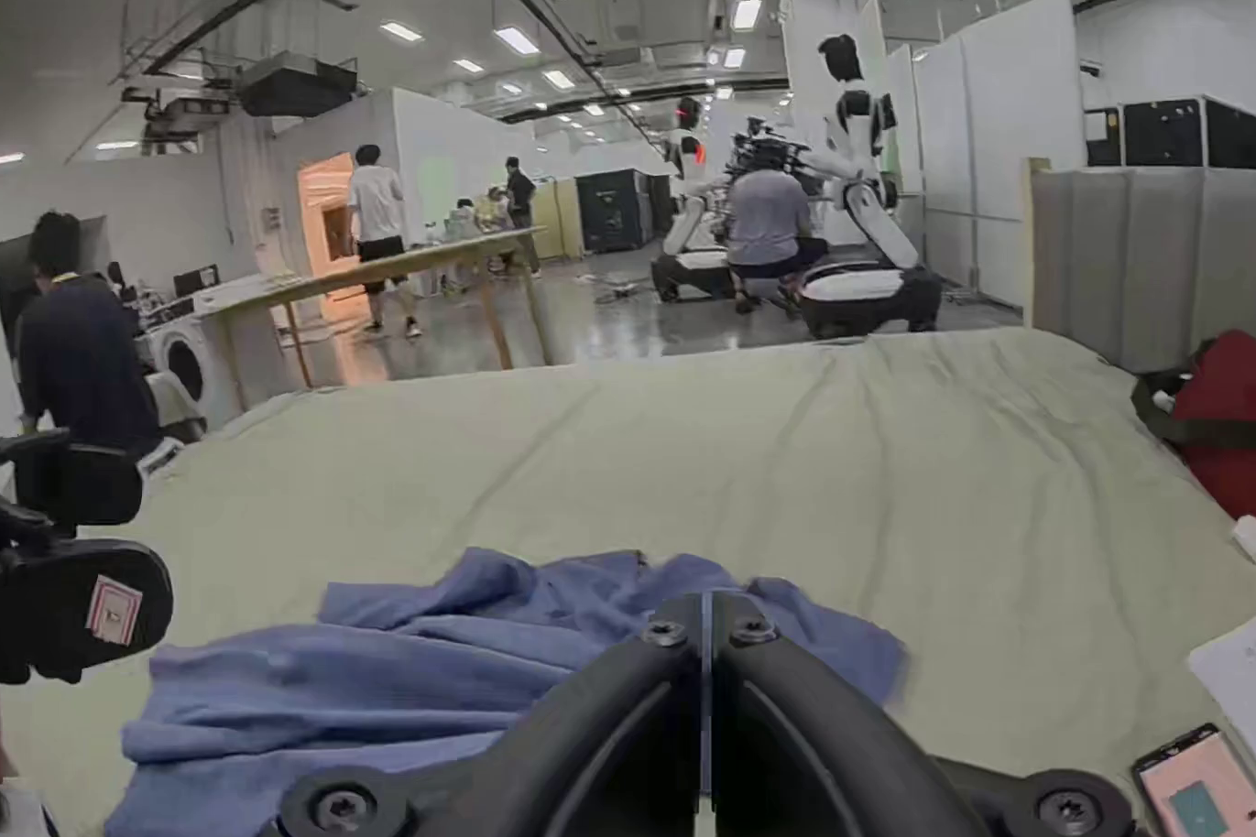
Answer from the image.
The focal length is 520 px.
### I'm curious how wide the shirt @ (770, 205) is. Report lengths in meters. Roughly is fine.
0.5 m.

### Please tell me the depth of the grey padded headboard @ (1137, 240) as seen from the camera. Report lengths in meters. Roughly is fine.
0.6 m.

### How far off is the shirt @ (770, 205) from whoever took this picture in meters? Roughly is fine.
2.9 m.

